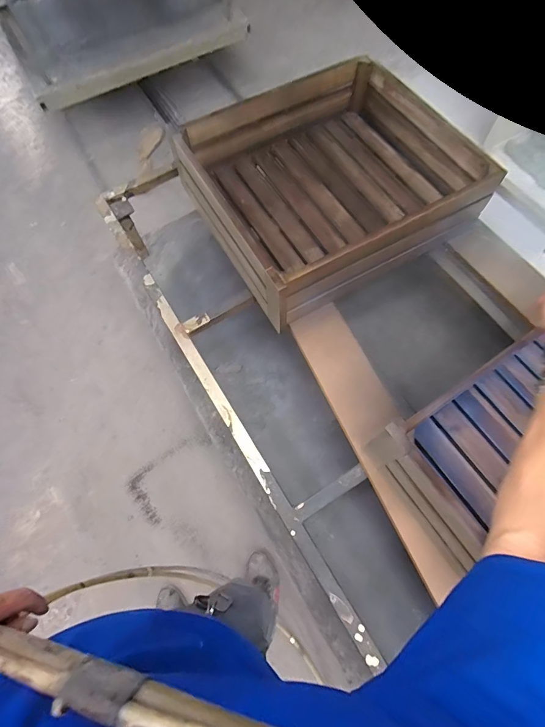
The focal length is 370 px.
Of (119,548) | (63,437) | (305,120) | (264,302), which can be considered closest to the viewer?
(264,302)

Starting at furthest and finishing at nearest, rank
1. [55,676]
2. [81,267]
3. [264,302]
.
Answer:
[81,267] → [264,302] → [55,676]

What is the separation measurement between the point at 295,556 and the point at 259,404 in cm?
38.4

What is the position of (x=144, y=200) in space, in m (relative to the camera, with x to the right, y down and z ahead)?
(-0.558, -0.709, 1.597)

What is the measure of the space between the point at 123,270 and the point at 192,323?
0.518m

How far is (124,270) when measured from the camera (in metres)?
1.221

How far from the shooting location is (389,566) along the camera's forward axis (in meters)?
0.846

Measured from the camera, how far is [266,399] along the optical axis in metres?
1.019

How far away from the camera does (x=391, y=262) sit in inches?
33.30

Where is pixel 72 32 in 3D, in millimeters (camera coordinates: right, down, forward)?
(-834, -1379, 1529)

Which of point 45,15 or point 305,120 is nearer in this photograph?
point 305,120

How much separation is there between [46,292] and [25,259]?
19.6cm

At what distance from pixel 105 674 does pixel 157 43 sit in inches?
90.74

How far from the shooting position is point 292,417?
99.6 centimetres

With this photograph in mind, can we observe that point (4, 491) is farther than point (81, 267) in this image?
No

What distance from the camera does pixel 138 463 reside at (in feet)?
4.493

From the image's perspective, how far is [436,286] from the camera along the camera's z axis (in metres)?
1.028

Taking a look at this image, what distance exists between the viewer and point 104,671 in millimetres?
191

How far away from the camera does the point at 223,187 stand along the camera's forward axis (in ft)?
3.044

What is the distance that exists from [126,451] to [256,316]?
0.758m

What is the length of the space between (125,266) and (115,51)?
3.789 feet

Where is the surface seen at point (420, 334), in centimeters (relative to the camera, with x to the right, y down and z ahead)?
(43.1, -8.4, 106.7)

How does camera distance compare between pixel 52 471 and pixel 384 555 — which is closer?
pixel 384 555
